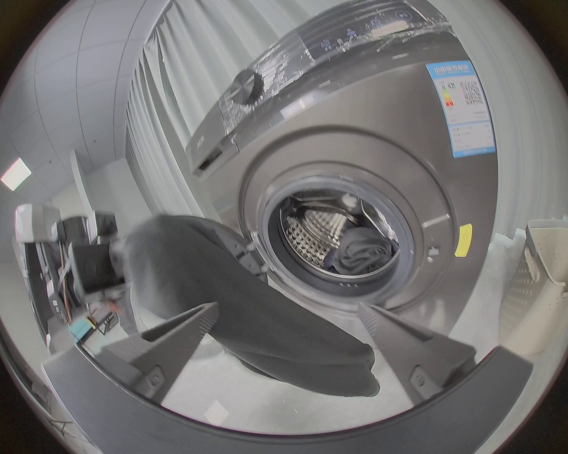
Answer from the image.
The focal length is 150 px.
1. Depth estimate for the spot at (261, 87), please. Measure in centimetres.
18 cm
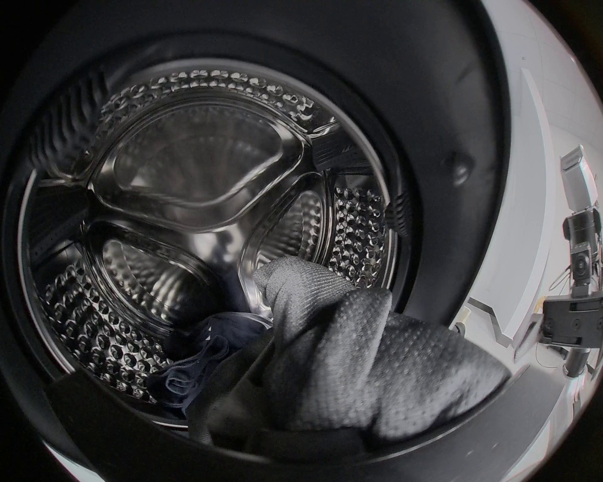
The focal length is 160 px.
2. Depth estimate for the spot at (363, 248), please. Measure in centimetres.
32 cm
